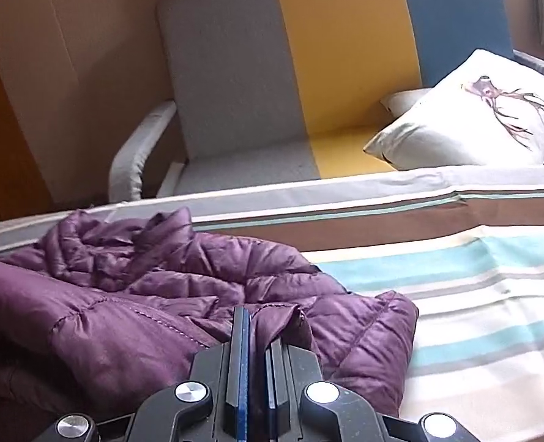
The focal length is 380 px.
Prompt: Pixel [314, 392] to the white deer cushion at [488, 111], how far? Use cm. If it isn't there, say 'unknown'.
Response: 78.6

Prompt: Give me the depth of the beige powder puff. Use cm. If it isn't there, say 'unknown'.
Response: unknown

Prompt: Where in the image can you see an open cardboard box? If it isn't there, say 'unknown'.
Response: unknown

